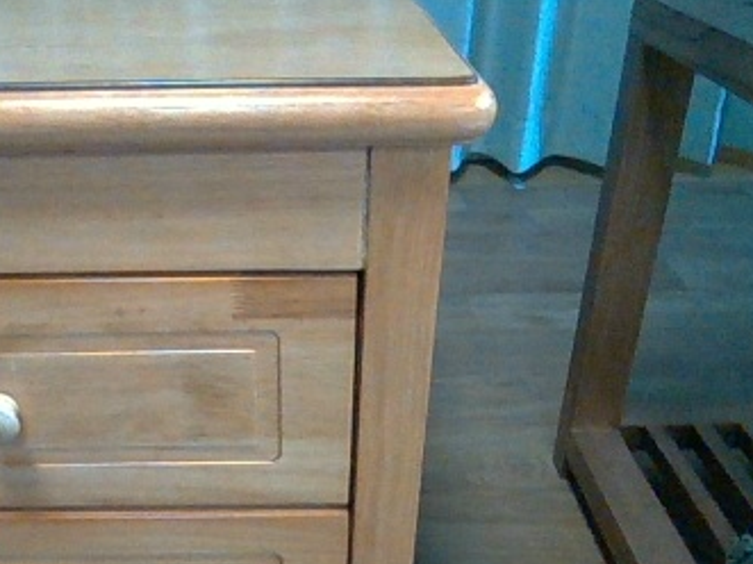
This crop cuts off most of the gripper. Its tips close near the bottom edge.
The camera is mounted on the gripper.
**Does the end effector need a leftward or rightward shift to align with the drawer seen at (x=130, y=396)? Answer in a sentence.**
Horizontally, the drawer seen at (x=130, y=396) is offset from the gripper to the left.

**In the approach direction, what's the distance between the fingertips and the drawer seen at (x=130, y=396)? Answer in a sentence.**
Ignoring sideways offset, the drawer seen at (x=130, y=396) is ahead of the fingertips along the approach axis by 32.4 cm.

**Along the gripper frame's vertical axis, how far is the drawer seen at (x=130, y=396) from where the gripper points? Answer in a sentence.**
For the arm to point straight at the drawer seen at (x=130, y=396), its up/down shift in the gripper's frame is 18.5 cm down.

